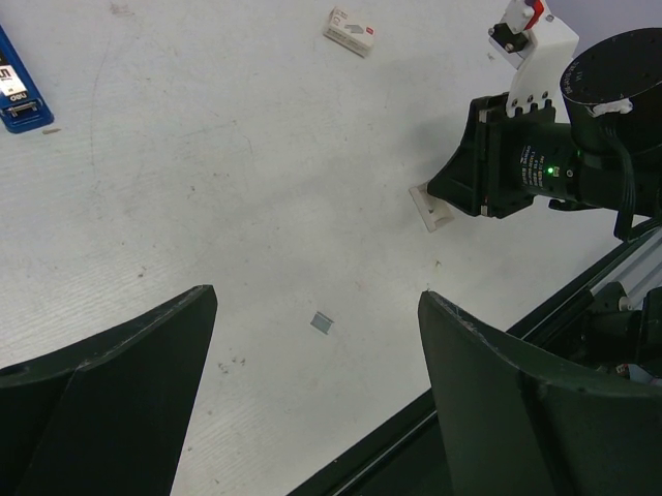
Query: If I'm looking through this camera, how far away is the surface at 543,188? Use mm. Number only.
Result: 306
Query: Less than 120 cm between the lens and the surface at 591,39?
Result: yep
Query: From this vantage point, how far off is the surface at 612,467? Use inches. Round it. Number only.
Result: 2
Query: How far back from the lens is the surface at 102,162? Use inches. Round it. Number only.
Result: 13
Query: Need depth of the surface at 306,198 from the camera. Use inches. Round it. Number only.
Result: 15
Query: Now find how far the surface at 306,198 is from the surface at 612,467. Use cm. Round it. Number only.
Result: 35
